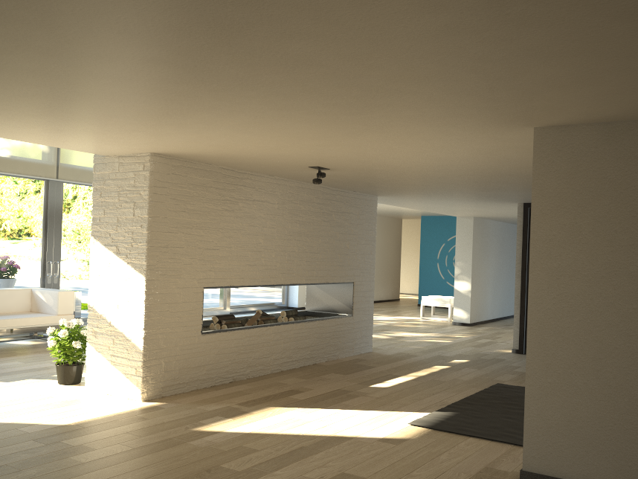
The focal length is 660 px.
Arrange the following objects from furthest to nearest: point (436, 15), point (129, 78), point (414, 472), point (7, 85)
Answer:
point (414, 472), point (7, 85), point (129, 78), point (436, 15)

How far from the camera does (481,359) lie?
792 centimetres

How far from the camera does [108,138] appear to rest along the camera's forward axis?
458 centimetres

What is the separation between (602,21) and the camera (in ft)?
6.65

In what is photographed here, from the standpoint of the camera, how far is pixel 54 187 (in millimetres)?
9036

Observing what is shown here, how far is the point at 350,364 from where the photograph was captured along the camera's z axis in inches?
284

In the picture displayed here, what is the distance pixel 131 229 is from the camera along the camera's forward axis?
5.26m

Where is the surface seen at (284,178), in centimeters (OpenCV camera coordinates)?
(-35, -61, 664)

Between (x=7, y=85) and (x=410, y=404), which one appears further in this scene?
(x=410, y=404)

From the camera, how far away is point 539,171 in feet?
11.9

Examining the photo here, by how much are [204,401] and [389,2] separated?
4013mm

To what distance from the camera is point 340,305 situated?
7.93 meters

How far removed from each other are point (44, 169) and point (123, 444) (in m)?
5.87

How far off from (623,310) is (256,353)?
373 centimetres

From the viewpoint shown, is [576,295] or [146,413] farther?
[146,413]

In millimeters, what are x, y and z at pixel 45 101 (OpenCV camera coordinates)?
(-1425, -719, 3452)

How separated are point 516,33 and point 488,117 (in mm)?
1330

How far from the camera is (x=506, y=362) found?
7.75 m

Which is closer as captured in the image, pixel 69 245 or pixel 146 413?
pixel 146 413

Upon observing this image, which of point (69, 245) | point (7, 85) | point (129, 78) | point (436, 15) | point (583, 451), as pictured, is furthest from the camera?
point (69, 245)

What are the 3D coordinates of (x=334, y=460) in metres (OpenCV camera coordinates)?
(0.09, 1.30, 3.85)

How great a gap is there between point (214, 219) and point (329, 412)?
1964 mm

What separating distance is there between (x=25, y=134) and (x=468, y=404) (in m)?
3.94
